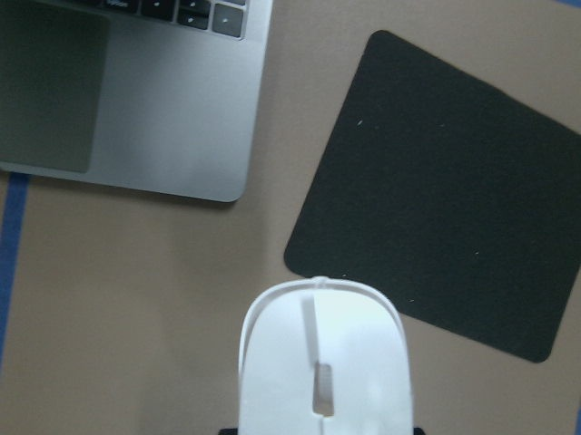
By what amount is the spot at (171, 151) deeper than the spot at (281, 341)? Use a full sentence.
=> The depth of the spot at (171, 151) exceeds that of the spot at (281, 341) by 8.1 cm.
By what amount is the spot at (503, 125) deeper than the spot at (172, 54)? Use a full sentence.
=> The depth of the spot at (503, 125) exceeds that of the spot at (172, 54) by 5.3 cm.
